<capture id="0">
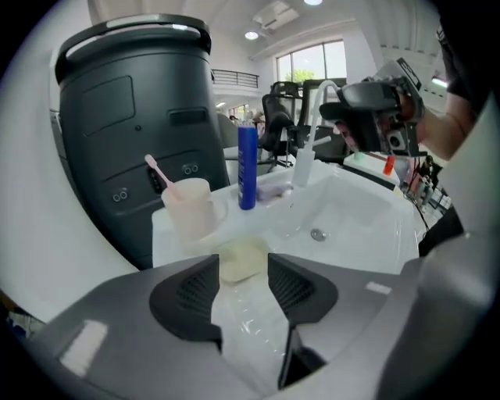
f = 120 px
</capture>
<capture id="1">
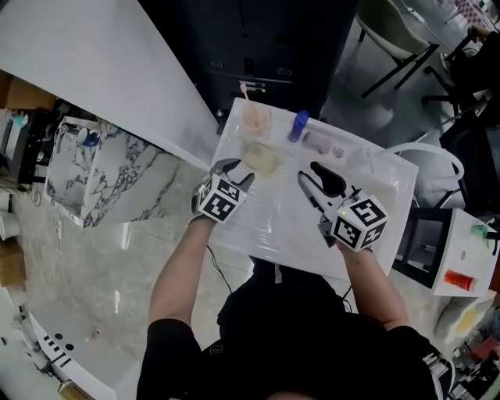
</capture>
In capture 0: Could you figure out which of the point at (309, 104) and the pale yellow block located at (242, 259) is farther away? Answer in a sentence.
The farther one is the point at (309, 104).

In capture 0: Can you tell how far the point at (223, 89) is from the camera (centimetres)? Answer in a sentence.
I'd say 446.6 centimeters.

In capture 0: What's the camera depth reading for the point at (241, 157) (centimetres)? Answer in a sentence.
Its depth is about 20.9 centimeters.

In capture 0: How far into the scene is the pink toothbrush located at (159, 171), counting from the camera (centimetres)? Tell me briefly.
Close to 17.9 centimeters.

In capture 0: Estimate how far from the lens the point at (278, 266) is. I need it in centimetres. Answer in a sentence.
I'd estimate 8.1 centimeters.

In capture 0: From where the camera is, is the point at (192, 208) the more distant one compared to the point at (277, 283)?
yes

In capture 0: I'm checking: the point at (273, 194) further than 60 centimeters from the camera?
no

